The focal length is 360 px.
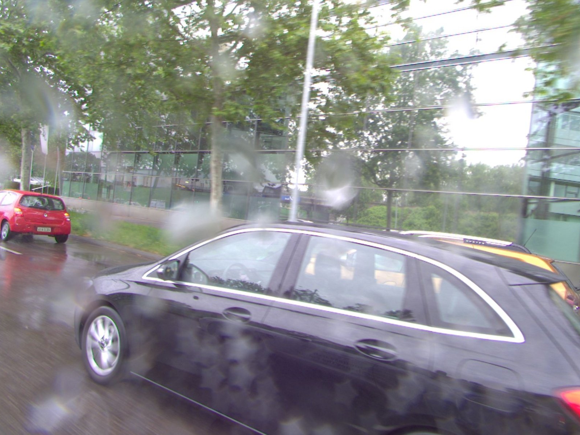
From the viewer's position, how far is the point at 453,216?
1640cm

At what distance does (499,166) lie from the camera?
15.5 m

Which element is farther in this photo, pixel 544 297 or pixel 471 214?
pixel 471 214

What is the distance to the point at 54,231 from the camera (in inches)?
437

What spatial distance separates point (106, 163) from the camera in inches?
1684

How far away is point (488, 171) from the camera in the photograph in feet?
51.5

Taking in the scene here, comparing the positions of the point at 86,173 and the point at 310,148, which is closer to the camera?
the point at 310,148

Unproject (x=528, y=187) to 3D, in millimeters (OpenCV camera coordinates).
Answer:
(10146, -1214, 14755)

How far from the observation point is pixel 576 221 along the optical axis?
13.8 m

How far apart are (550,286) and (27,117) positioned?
2129 centimetres

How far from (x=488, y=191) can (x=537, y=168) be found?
81.1 inches

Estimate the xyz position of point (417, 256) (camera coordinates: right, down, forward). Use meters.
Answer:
(0.72, 0.22, 2.00)

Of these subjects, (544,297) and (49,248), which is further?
(49,248)

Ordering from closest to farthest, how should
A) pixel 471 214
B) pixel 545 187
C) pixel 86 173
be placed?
pixel 545 187, pixel 471 214, pixel 86 173

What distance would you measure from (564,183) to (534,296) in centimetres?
1603

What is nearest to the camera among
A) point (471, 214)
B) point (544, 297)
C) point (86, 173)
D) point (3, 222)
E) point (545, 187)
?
point (544, 297)

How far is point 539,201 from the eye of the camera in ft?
47.6

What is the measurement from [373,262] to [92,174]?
37899 mm

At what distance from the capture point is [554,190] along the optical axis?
14259 millimetres

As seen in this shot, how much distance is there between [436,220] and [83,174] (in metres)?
33.2

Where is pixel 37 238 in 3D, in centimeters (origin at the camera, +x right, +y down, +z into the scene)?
(-735, 60, 1079)

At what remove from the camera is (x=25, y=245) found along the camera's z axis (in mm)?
10570

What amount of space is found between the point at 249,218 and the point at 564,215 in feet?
54.8
